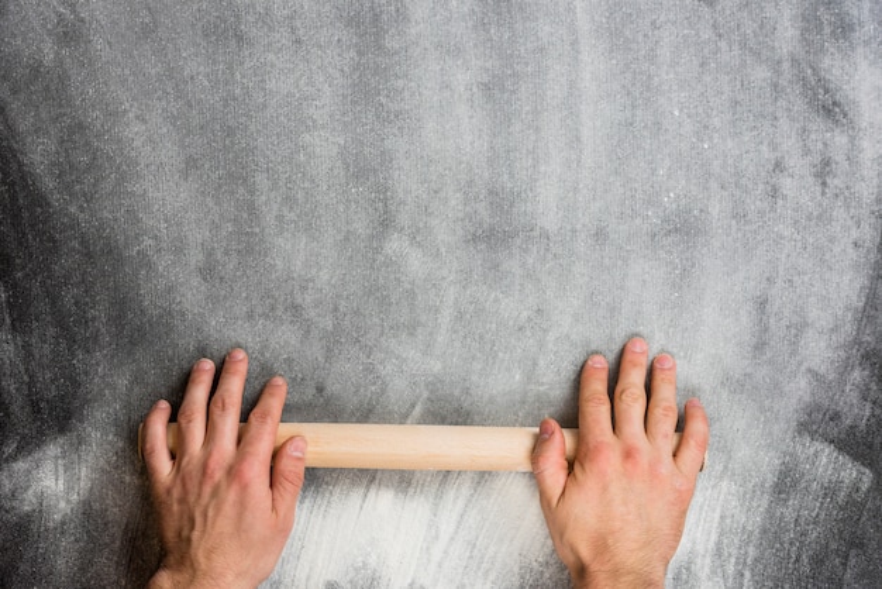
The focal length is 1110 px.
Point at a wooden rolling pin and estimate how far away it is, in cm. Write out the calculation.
Location: (413, 444)
Edges: (138, 440), (675, 448)
Span in the image = √((675 − 138)² + (448 − 440)²) = 537 px
Actual span ≈ 41.0 cm
Depth = focal length × actual span ÷ span in the image = 1110 × 41.0 ÷ 537 = 84.7 cm
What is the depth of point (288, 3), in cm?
88.6
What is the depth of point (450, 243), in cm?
88.8
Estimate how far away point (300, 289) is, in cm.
89.1
